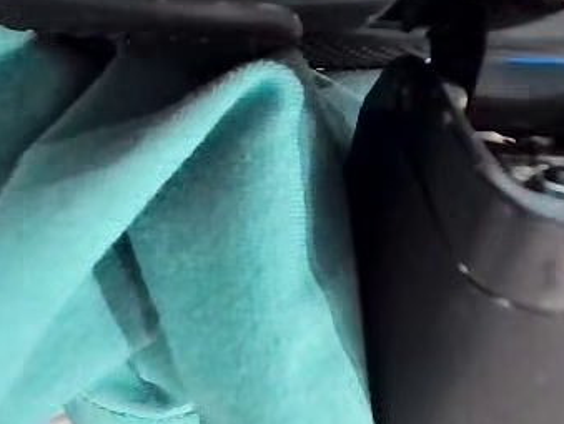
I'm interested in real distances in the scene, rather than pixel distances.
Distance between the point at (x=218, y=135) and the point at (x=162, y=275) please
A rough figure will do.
My estimate is 2cm.

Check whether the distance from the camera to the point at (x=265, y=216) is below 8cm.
yes

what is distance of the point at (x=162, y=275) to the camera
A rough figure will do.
The camera is 6cm from the point at (x=162, y=275).

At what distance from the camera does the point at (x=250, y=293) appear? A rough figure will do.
The depth is 6cm.

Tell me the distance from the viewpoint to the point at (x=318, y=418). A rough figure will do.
Its depth is about 7cm.

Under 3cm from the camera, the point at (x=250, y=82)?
no

